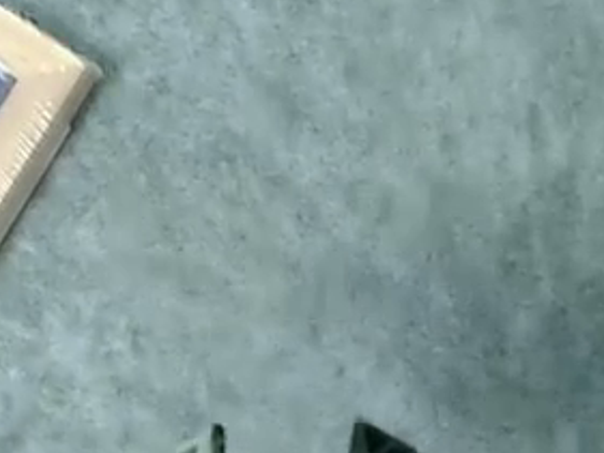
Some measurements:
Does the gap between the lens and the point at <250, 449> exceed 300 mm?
no

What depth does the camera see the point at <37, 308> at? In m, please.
It's 0.19 m away.

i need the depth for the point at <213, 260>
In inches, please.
Depth: 7 in.

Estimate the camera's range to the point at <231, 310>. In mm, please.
Roughly 187 mm from the viewpoint.

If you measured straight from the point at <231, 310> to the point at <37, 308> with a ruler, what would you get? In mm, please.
approx 38 mm

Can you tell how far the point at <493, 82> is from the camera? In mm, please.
Its depth is about 181 mm.

